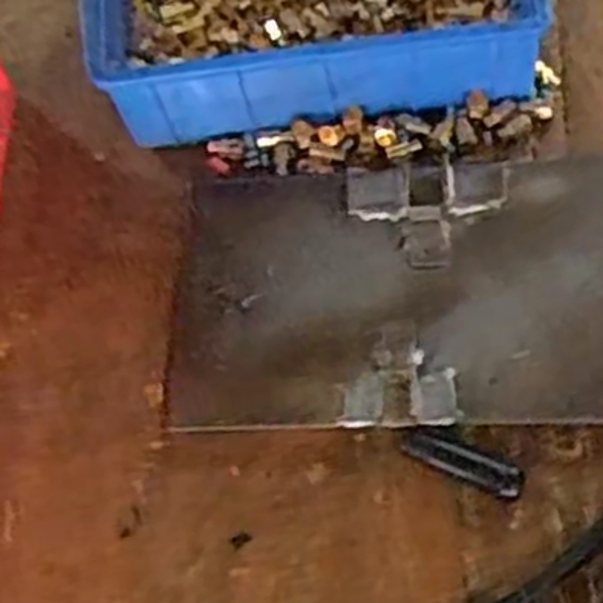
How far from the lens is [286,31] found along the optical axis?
2.303 feet

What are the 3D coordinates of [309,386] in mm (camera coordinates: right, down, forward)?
(6, 50, 609)

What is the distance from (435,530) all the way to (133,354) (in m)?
0.217

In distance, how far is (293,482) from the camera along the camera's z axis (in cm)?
59.7

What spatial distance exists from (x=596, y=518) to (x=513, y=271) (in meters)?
0.157

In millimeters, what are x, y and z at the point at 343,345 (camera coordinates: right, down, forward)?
(26, 26, 615)

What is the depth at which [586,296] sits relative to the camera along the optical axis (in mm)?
615

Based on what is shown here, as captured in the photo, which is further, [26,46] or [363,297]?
[26,46]

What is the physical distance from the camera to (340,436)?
0.600 meters

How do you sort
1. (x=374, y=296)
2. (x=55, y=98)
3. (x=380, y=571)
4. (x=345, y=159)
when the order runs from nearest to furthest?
(x=380, y=571)
(x=374, y=296)
(x=345, y=159)
(x=55, y=98)

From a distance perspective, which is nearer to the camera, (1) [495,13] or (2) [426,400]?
(2) [426,400]

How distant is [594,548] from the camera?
54.9cm

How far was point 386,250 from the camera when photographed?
2.096ft

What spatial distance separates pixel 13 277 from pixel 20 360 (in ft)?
0.190

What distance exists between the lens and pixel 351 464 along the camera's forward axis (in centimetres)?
59.5

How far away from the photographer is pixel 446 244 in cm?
63.5

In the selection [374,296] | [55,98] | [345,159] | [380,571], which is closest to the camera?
[380,571]

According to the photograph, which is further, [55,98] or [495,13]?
[55,98]

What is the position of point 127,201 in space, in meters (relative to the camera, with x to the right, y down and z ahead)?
(-0.114, -0.067, 0.705)

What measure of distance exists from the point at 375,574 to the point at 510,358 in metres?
0.146

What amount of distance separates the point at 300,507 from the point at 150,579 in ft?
0.301

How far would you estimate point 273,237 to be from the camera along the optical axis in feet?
2.108

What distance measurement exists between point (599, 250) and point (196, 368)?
258 millimetres
